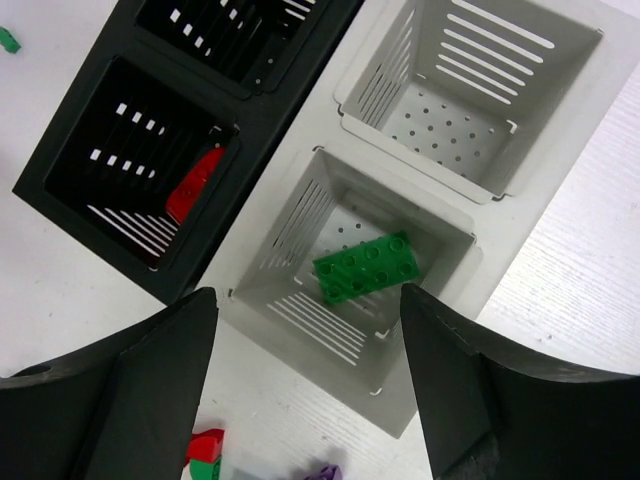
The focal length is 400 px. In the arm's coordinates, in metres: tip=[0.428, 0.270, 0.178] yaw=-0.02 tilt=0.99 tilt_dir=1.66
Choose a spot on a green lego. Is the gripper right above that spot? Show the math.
Green lego: pixel (381, 264)
Spot straight below the gripper: (344, 289)
Offset right in the picture ≈ 0.025 m
Offset up in the picture ≈ 0.016 m
Picture right, in the arm's axes = (cos(yaw), sin(yaw)) = (cos(-0.02), sin(-0.02)) = (1.000, -0.020)
Picture up, in the arm's axes = (-sin(yaw), cos(yaw)) = (0.020, 1.000)
Move = offset right × picture right + offset up × picture up = 0.025 × (1.000, -0.020) + 0.016 × (0.020, 1.000) = (0.025, 0.015) m
Target = tip + move = (0.428, 0.270) + (0.025, 0.015) = (0.453, 0.285) m
Length of the move = √(0.025² + 0.015²) = 0.029 m
Lined up (within 0.02 m)? 0.029 ≥ 0.02, so no
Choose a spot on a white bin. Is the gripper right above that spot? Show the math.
White bin: pixel (456, 85)
Spot straight below the gripper: (344, 289)
Offset right in the picture ≈ 0.075 m
Offset up in the picture ≈ 0.128 m
Picture right, in the arm's axes = (cos(yaw), sin(yaw)) = (cos(-0.02), sin(-0.02)) = (1.000, -0.020)
Picture up, in the arm's axes = (-sin(yaw), cos(yaw)) = (0.020, 1.000)
Move = offset right × picture right + offset up × picture up = 0.075 × (1.000, -0.020) + 0.128 × (0.020, 1.000) = (0.078, 0.127) m
Target = tip + move = (0.428, 0.270) + (0.078, 0.127) = (0.506, 0.397) m
Length of the move = √(0.078² + 0.127²) = 0.149 m
Lined up (within 0.02 m)? 0.149 ≥ 0.02, so no
